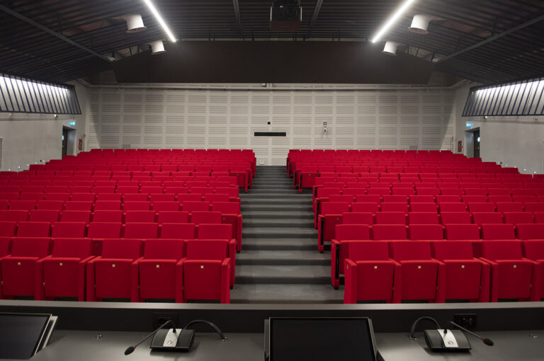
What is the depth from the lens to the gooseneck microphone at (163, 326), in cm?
134.8
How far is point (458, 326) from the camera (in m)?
1.396
